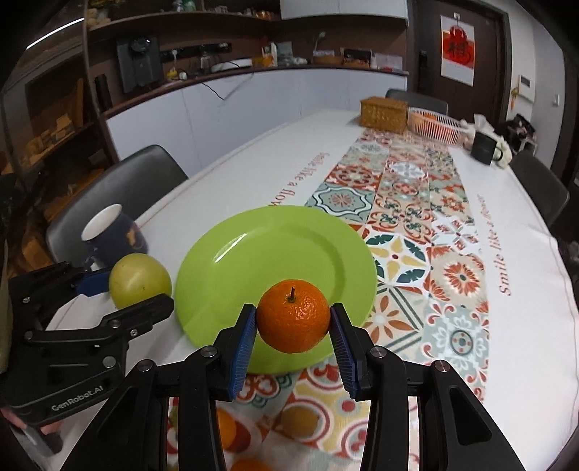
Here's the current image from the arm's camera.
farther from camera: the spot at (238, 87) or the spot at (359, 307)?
spot at (238, 87)
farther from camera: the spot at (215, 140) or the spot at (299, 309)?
spot at (215, 140)
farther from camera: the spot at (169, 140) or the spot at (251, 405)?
spot at (169, 140)
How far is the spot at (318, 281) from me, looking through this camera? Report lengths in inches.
9.3
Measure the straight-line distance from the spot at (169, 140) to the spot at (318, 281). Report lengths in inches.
38.3
